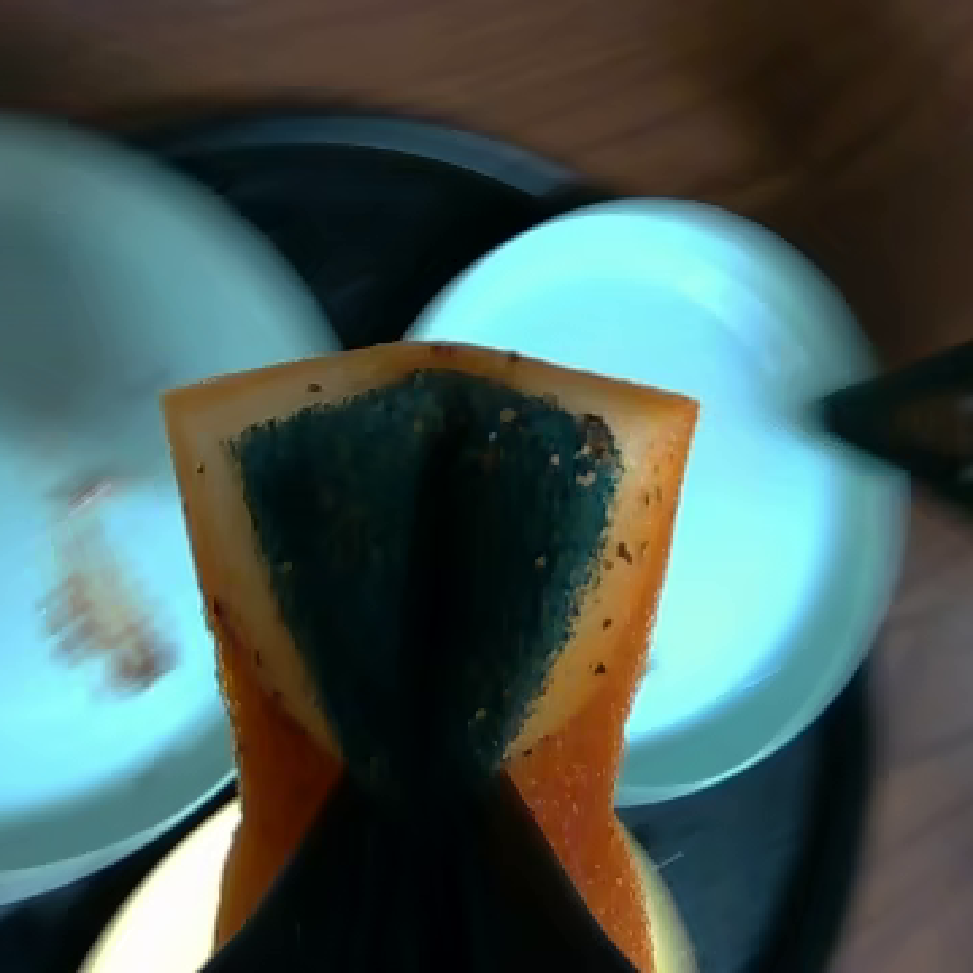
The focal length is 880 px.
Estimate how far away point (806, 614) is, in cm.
32.4
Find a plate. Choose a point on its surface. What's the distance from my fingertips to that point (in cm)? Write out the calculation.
Where the fingertips would meet: pixel (411, 798), depth: about 9.5 cm
Plate: pixel (644, 293), depth: about 30.1 cm
Ahead = object depth - fingertip depth = 30.1 - 9.5 = 20.6 cm
Right of the fingertips: about 7.8 cm
Down from the fingertips: about -10.0 cm
Straight-line distance = sqrt(ahead^2 + right^2 + down^2) = sqrt(20.6^2 + 7.8^2 + (-10.0)^2) = 24.2 cm
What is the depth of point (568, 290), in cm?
29.2
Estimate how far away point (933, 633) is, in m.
0.36
